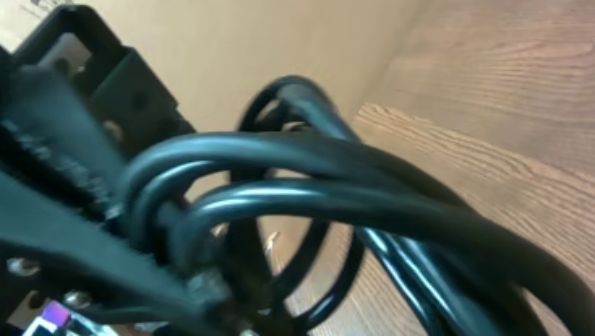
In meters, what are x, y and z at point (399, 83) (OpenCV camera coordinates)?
(0.161, -0.135, 0.891)

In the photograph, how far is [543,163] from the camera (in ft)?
1.678

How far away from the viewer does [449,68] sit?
0.768 metres

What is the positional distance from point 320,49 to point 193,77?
0.761 feet

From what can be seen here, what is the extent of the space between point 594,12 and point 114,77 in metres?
0.551

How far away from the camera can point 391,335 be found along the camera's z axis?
559 mm

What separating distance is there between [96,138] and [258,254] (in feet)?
0.148

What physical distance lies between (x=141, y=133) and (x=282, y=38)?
0.814 meters

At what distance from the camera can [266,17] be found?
93.7 centimetres

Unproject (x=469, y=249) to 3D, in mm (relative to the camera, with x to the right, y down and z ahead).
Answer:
(27, 13, 88)

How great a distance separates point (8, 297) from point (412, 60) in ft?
2.699

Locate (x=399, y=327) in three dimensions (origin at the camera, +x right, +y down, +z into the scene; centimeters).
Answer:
(10.4, 16.5, 55.5)

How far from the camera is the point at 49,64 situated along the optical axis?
14.4 centimetres

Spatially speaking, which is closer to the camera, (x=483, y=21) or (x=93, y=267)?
(x=93, y=267)

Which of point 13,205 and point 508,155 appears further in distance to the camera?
point 508,155

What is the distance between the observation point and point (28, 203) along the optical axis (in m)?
0.110

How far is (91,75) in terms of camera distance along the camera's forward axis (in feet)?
0.514

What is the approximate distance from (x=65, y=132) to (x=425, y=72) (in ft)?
2.506

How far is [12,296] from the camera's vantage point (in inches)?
5.79

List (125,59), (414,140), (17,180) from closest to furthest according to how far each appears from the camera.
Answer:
(17,180)
(125,59)
(414,140)

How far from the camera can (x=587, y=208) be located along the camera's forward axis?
1.450 feet

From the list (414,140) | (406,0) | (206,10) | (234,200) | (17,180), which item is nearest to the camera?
(234,200)

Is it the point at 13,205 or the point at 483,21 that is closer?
the point at 13,205
